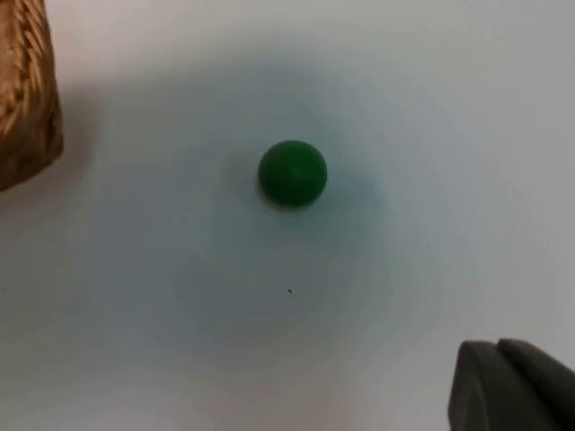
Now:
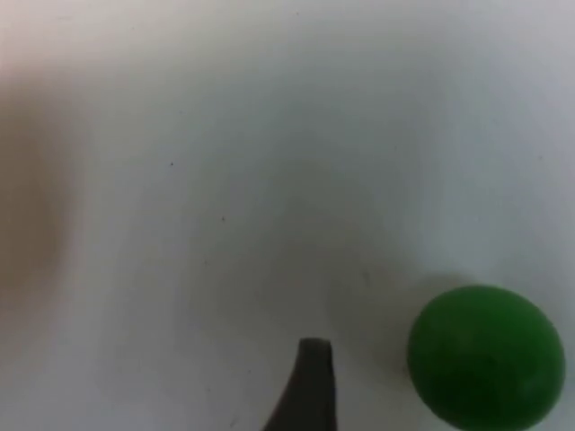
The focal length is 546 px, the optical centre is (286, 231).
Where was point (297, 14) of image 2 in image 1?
[212, 55]
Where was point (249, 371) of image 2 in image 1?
[191, 208]
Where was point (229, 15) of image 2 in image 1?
[179, 58]
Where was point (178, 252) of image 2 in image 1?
[154, 158]
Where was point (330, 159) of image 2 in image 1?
[229, 113]
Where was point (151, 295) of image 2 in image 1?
[140, 178]
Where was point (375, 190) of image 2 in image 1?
[251, 124]
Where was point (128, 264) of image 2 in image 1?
[128, 165]
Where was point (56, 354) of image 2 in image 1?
[90, 209]
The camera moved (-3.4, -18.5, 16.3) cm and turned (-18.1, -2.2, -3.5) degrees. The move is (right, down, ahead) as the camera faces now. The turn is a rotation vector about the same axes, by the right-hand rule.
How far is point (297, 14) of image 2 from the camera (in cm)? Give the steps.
In image 1: (212, 55)
Lens distortion: small
With the camera's turn undone = (212, 55) rotated by (18.1, 2.2, 3.5) degrees = (241, -168)
Shift in y = -168 − 14 = -182 px
Pixels from centre = -168 − 231 = -399 px
Depth = (focal length × move down − pixels from centre × move ahead) / shift = (546 × (-18.5) − (-399) × 16.3) / (-182) = (-10101 − (-6503.7)) / (-182) = -3597.3 / (-182) = 19.8 cm
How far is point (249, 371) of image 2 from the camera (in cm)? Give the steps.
In image 1: (191, 208)
Lens distortion: small
With the camera's turn undone = (191, 208) rotated by (18.1, 2.2, 3.5) degrees = (214, 22)
Shift in y = 22 − 371 = -349 px
Pixels from centre = 22 − 231 = -209 px
Depth = (focal length × move down − pixels from centre × move ahead) / shift = (546 × (-18.5) − (-209) × 16.3) / (-349) = (-10101 − (-3406.7)) / (-349) = -6694.3 / (-349) = 19.2 cm
